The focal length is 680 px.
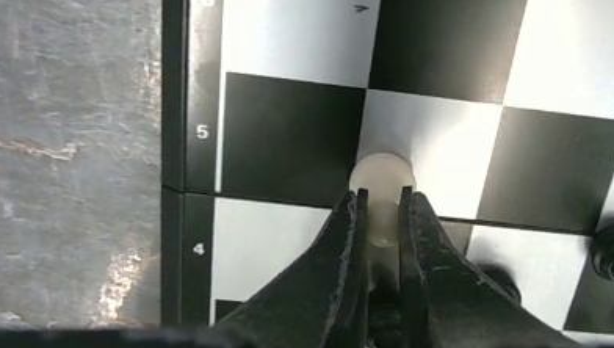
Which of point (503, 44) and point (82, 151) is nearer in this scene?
point (503, 44)

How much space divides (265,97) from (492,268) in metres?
0.074

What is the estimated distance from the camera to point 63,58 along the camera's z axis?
6.77 inches

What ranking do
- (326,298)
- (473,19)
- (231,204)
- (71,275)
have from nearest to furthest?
1. (326,298)
2. (473,19)
3. (231,204)
4. (71,275)

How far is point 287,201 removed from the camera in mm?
169

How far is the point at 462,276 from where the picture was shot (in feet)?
0.312

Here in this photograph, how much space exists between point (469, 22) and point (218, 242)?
8.3 cm

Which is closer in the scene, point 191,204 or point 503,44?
point 503,44

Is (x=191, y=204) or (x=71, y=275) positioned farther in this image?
(x=71, y=275)

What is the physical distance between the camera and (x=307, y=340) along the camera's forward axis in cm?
7.5

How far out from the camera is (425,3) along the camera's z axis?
141 millimetres

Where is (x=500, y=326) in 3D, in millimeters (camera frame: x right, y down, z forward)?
(22, 17, 77)

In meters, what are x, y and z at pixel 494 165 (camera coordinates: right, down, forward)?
(0.045, -0.002, 0.160)

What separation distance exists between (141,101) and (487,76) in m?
0.087

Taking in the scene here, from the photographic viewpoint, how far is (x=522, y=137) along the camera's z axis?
0.156 meters

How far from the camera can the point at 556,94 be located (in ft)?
0.491

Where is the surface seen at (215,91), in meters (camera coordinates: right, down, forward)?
(-0.020, -0.019, 0.155)

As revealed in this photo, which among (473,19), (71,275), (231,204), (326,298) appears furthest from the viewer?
(71,275)

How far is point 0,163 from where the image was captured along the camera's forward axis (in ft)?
0.618

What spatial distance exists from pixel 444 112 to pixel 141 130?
0.257ft

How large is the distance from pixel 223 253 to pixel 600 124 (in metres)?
0.099

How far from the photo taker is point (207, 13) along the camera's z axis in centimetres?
14.6

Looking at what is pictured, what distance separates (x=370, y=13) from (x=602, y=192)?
7.4 cm
